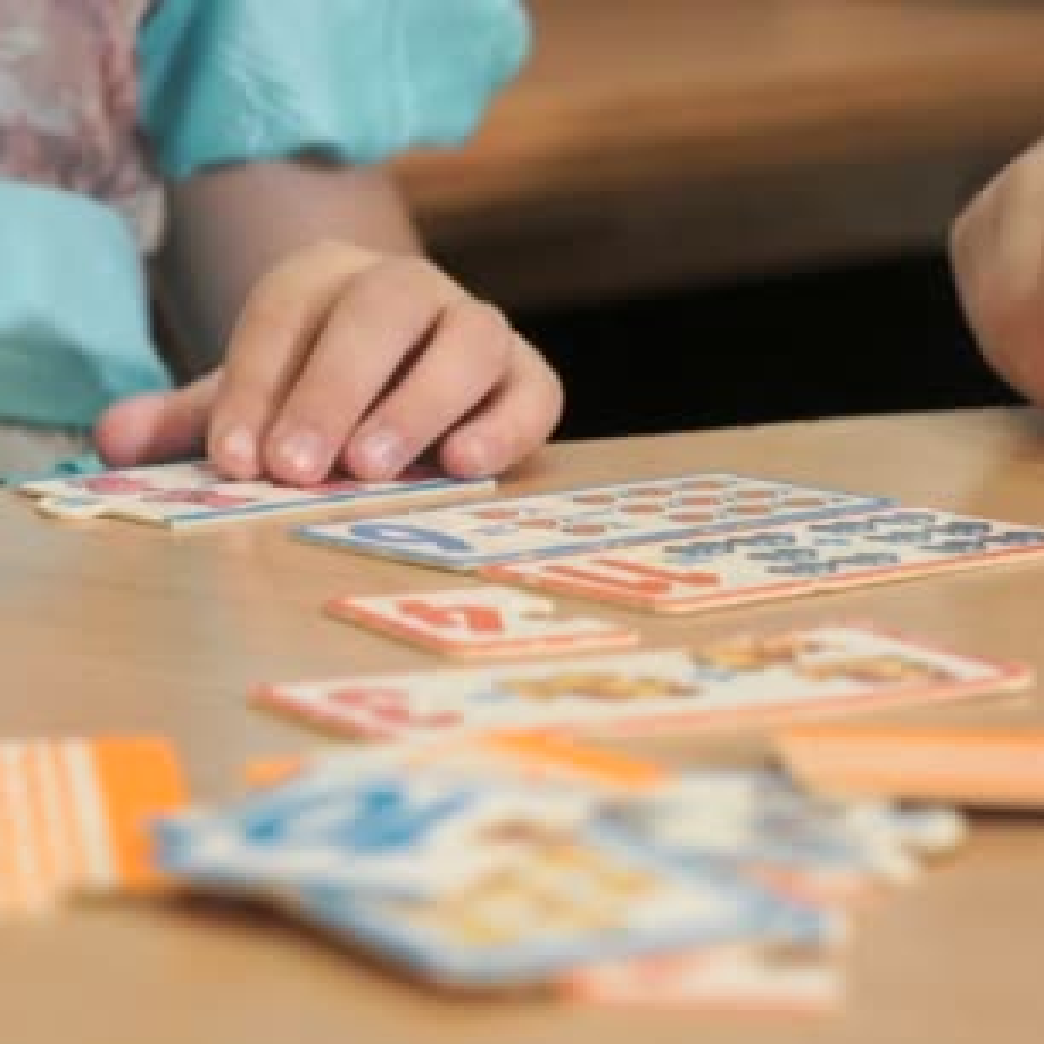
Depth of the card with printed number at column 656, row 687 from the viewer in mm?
approximately 648 mm
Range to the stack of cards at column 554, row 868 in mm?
approximately 536 mm
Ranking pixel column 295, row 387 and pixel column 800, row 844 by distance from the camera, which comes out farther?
pixel column 295, row 387
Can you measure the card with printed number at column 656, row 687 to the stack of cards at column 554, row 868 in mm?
approximately 117 mm
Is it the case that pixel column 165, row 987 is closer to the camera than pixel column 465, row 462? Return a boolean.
true
